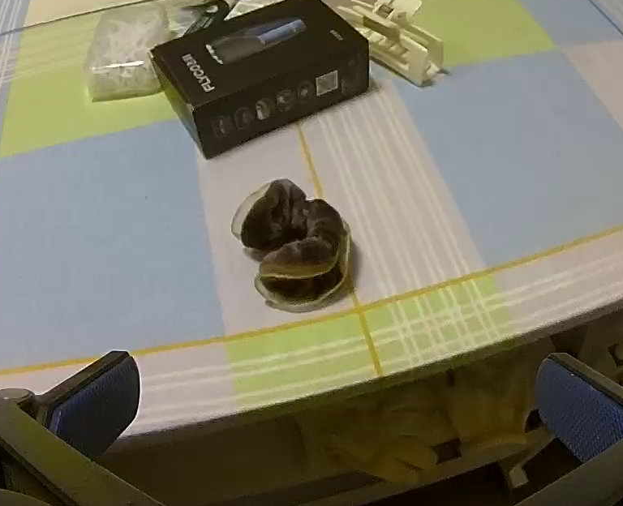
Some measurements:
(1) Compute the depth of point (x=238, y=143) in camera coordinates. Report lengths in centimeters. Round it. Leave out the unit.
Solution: 39
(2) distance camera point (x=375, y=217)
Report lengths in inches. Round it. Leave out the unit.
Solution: 14
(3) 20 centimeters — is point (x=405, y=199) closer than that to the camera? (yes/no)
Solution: no
